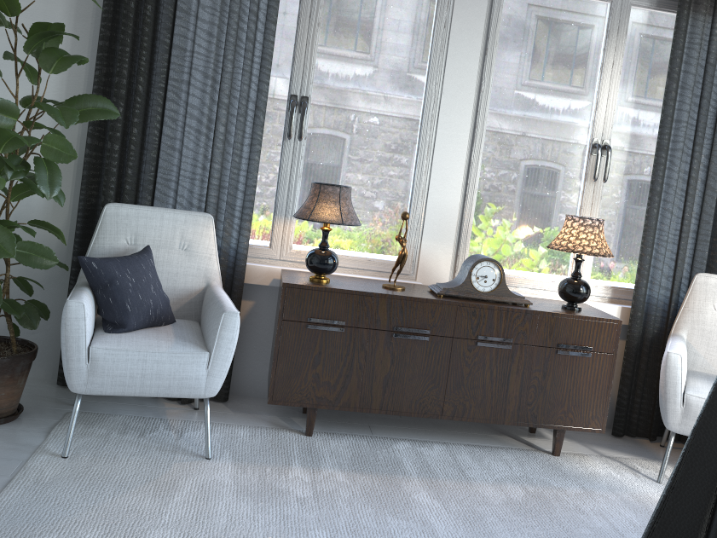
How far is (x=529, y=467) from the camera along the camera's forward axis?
3.03 meters

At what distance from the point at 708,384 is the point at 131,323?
227 centimetres

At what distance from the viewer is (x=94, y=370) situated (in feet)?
8.36

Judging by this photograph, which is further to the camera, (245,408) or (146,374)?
(245,408)

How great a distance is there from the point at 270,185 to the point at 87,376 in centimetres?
121

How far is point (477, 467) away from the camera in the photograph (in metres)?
2.96

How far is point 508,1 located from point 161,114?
1.63 meters

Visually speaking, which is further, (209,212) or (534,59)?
(534,59)

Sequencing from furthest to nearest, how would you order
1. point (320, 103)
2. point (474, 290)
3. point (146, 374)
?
point (320, 103), point (474, 290), point (146, 374)

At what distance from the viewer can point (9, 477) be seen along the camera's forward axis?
2.38m

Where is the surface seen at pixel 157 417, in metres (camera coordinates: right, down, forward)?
(-0.80, 0.59, 3.06)

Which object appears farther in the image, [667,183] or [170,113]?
[667,183]

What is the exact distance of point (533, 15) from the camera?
3.40 meters

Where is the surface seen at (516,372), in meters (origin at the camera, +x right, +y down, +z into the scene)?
(0.64, 0.42, 3.08)

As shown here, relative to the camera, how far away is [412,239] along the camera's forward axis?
3.45m

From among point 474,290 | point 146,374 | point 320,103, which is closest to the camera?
point 146,374

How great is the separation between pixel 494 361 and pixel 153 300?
1352 mm

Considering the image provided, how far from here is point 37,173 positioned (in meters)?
2.56

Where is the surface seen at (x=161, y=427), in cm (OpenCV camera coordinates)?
(-75, 60, 294)

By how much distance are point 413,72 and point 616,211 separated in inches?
46.2

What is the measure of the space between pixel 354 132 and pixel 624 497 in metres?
1.86

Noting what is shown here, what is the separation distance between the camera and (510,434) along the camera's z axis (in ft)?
11.2

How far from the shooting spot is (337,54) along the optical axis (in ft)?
10.9
